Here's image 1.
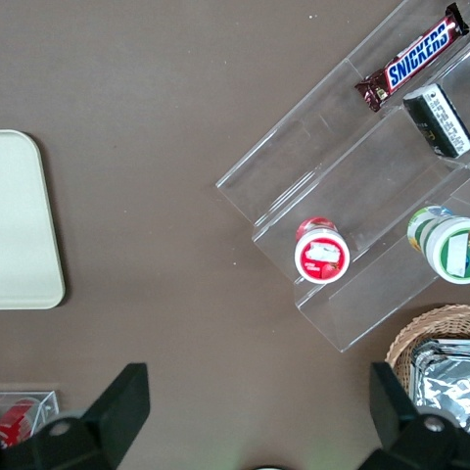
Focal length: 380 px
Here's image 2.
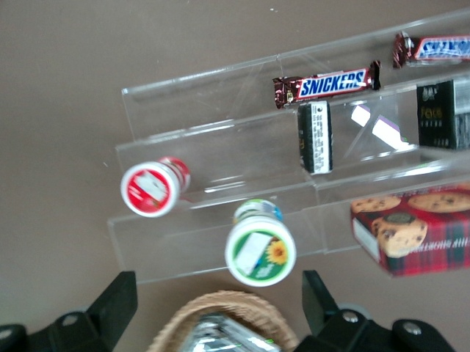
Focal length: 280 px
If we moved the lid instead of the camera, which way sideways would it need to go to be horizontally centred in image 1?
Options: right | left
left

